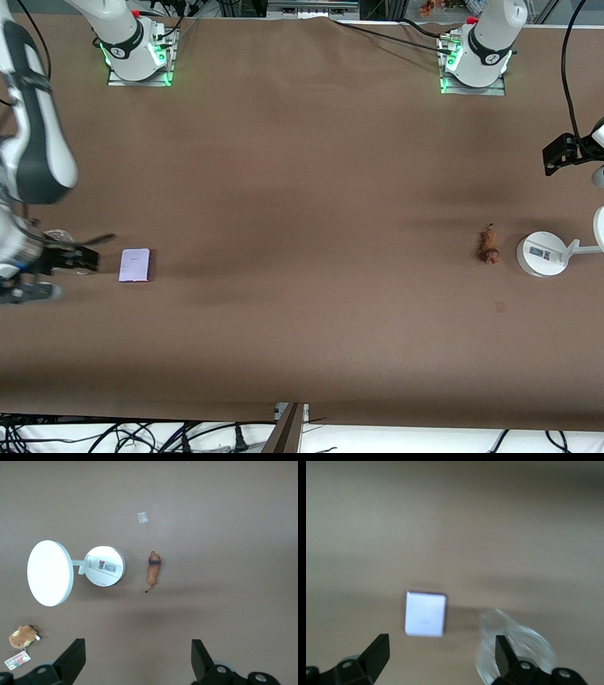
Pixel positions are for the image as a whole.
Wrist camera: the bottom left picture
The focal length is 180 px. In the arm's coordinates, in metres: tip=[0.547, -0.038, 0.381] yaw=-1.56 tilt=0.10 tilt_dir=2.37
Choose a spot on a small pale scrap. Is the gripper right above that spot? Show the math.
Small pale scrap: pixel (143, 517)
Going straight down, the gripper lands at: (155, 576)
Error right in the image ≈ -0.036 m
Error up in the image ≈ 0.171 m
Image right, in the arm's axes = (cos(yaw), sin(yaw)) = (cos(-1.56), sin(-1.56)) = (0.011, -1.000)
Image up, in the arm's axes = (-sin(yaw), cos(yaw)) = (1.000, 0.011)
Move = error right * image right + error up * image up = -0.036 * (0.011, -1.000) + 0.171 * (1.000, 0.011) = (0.171, 0.038) m
Target = tip + move = (0.547, -0.038) + (0.171, 0.038) = (0.718, 0.000) m
Distance to move = sqrt(0.171^2 + 0.038^2) = 0.175 m
Lined up (within 0.02 m)? 0.175 >= 0.02, so no
